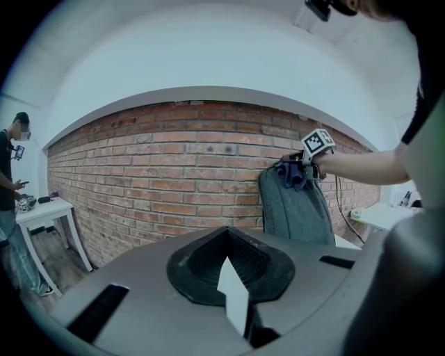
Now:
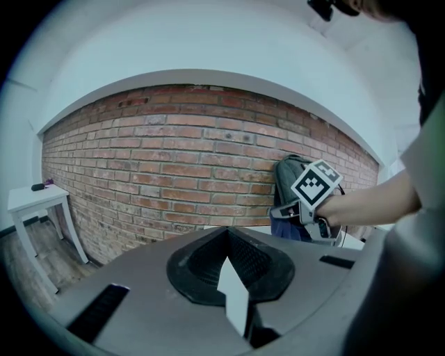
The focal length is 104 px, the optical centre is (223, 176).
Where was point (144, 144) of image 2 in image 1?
[134, 162]
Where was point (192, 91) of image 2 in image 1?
[174, 108]
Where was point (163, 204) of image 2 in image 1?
[153, 217]
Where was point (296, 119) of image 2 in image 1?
[282, 123]
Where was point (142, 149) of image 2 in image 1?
[133, 166]
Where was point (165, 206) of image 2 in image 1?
[155, 219]
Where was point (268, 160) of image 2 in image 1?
[252, 170]
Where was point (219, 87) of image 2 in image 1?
[199, 101]
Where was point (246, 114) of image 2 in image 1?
[227, 125]
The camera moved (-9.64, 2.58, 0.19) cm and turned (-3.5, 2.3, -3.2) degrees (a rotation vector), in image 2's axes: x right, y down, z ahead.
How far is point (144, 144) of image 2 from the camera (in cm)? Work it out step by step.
Same point in image 1: (134, 162)
Lens distortion: too large to triangulate
Depth ≈ 42.4 cm
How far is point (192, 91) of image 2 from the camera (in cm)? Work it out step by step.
Same point in image 1: (174, 108)
Lens distortion: too large to triangulate
Depth ≈ 41.7 cm
